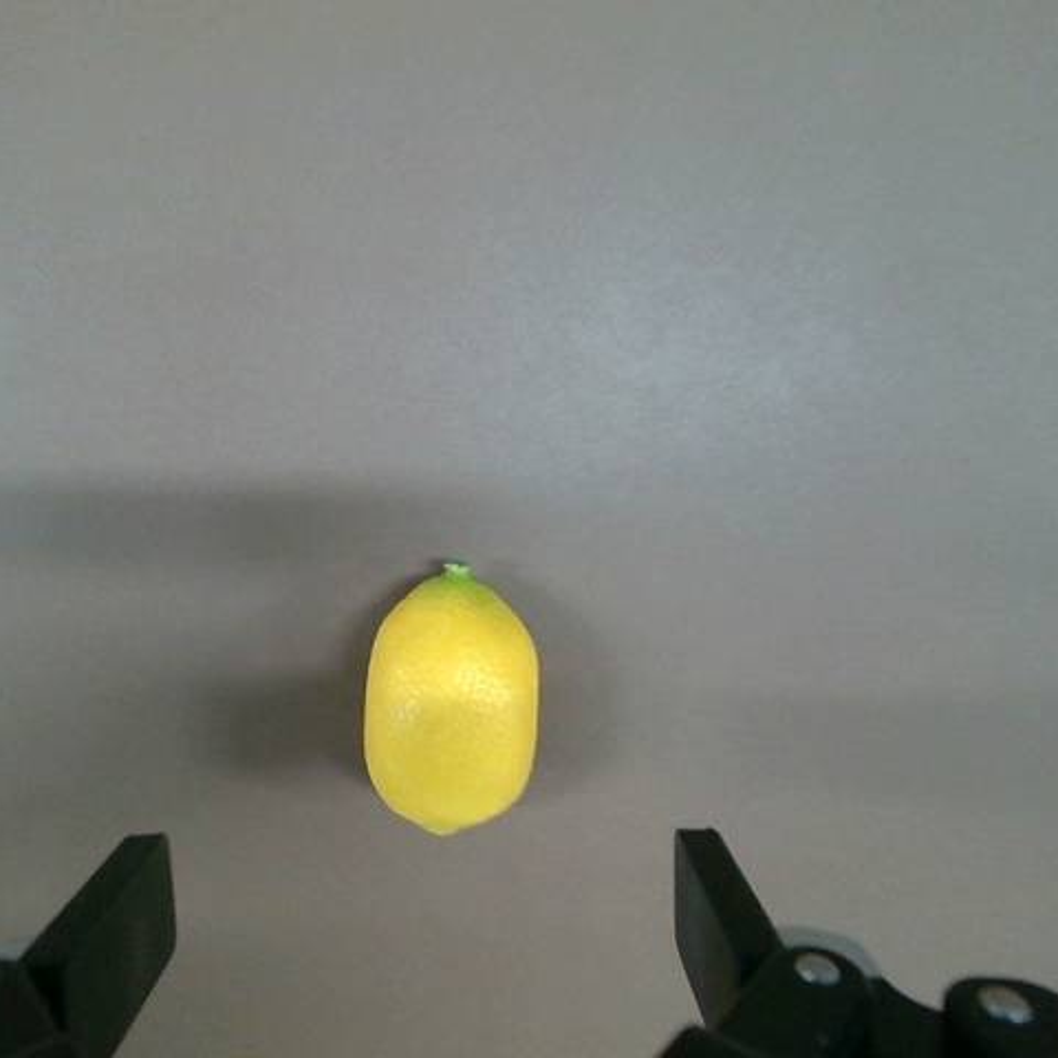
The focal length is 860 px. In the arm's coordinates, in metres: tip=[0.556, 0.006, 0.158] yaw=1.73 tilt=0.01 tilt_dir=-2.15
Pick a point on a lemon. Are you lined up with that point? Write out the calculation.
Lemon: pixel (455, 666)
Where the gripper would land: (445, 691)
Gap right in the image ~ 0.003 m
Gap up in the image ~ 0.007 m
Image right, in the arm's axes = (cos(yaw), sin(yaw)) = (cos(1.73), sin(1.73)) = (-0.159, 0.987)
Image up, in the arm's axes = (-sin(yaw), cos(yaw)) = (-0.987, -0.159)
Move = gap right * image right + gap up * image up = 0.003 * (-0.159, 0.987) + 0.007 * (-0.987, -0.159) = (-0.007, 0.002) m
Target = tip + move = (0.556, 0.006) + (-0.007, 0.002) = (0.549, 0.008) m
Length of the move = sqrt((-0.007)**2 + 0.002**2) = 0.007 m
Lined up (within 0.02 m)? 0.007 < 0.02, so yes
